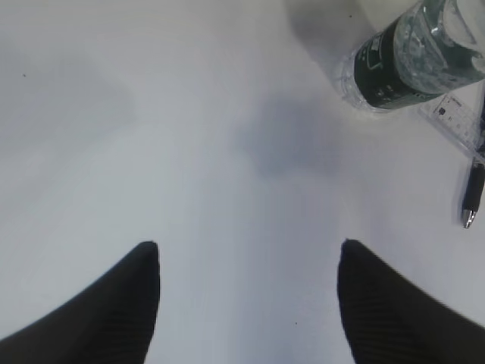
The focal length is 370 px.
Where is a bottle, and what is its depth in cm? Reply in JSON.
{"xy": [427, 56], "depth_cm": 21.3}
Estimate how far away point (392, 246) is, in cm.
32.1
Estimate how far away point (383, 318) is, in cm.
8.7
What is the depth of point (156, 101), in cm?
29.0
